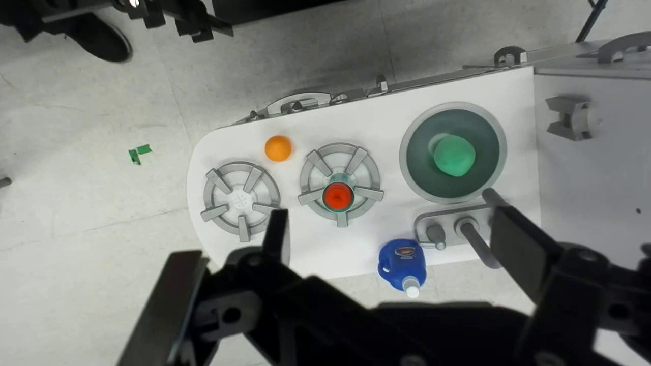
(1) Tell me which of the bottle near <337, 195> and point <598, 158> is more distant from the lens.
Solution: That's the bottle near <337, 195>.
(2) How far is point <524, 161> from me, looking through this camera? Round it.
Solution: About 58 cm.
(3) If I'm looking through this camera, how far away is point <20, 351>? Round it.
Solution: It's 137 cm away.
